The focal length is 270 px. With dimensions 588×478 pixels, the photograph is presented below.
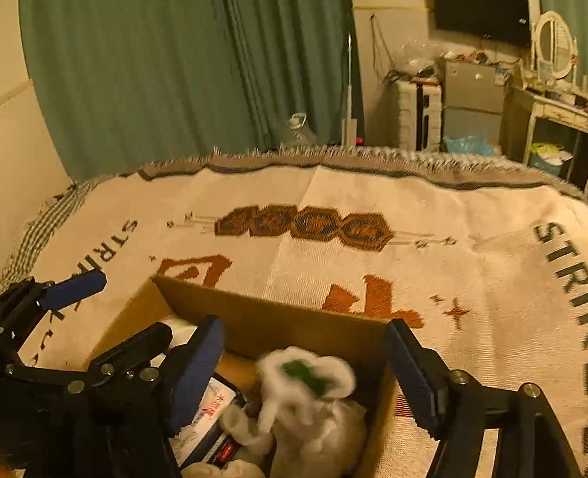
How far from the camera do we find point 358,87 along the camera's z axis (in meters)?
1.718

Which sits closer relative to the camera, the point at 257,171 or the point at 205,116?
the point at 257,171

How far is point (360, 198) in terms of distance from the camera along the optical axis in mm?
399

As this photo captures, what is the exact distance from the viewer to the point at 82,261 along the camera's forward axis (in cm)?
38.2

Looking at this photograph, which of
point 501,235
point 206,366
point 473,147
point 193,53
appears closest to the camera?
point 206,366

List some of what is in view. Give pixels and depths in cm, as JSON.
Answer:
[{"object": "open cardboard box", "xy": [270, 309], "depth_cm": 18.6}]

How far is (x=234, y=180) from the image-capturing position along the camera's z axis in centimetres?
51.0

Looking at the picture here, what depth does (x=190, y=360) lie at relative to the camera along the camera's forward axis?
0.083 metres

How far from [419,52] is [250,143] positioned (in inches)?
57.27

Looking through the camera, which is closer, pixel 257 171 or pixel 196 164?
pixel 257 171

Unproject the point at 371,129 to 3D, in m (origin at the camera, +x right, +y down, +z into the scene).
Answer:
(0.567, -0.823, 1.879)

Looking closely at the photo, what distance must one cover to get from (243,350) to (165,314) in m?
0.085

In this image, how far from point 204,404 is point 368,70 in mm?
2028

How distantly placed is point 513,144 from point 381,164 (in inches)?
65.41

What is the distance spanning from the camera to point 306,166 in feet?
1.582

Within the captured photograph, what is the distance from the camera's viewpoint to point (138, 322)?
0.692ft

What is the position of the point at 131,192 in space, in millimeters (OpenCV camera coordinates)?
(-383, -111, 561)

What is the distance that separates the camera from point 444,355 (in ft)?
0.701
